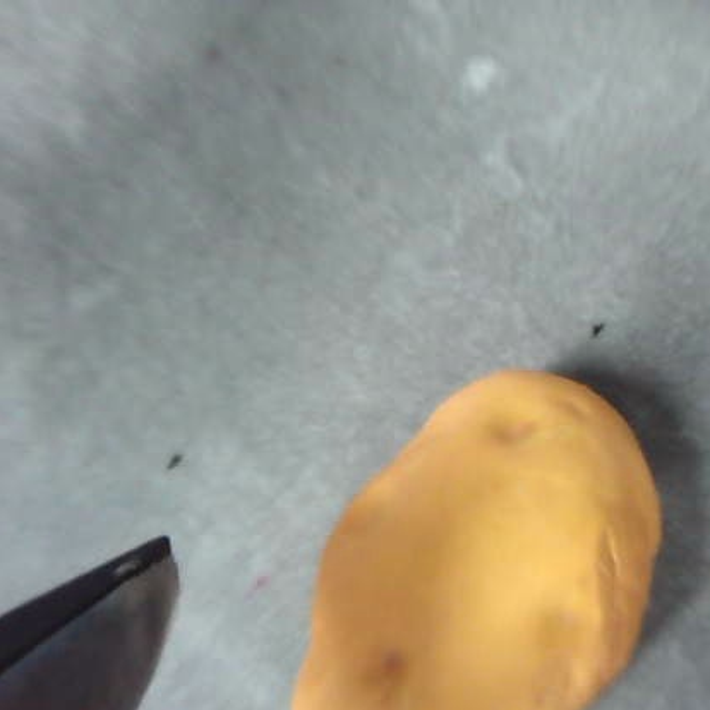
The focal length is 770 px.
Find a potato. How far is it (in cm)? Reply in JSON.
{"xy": [487, 566], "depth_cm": 14.0}
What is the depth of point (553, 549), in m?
0.14
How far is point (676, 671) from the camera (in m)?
0.18
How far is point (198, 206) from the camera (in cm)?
23.0
